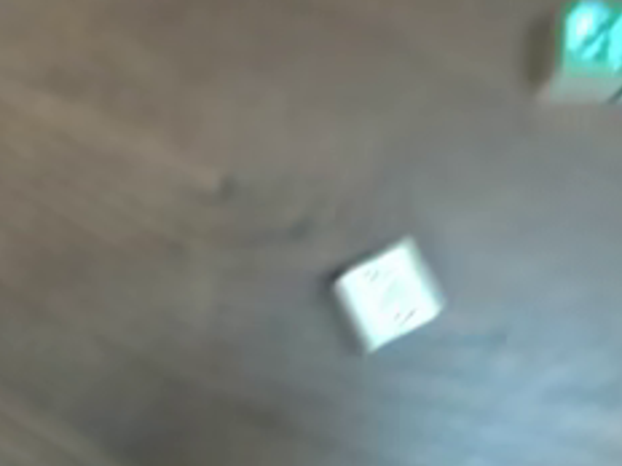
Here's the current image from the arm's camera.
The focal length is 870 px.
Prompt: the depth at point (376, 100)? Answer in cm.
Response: approximately 37.2 centimeters

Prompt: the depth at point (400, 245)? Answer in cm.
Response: approximately 36.1 centimeters

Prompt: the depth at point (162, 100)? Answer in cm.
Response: approximately 37.0 centimeters

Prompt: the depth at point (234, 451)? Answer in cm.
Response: approximately 34.3 centimeters

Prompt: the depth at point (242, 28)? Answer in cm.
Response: approximately 37.7 centimeters

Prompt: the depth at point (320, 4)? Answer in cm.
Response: approximately 38.0 centimeters

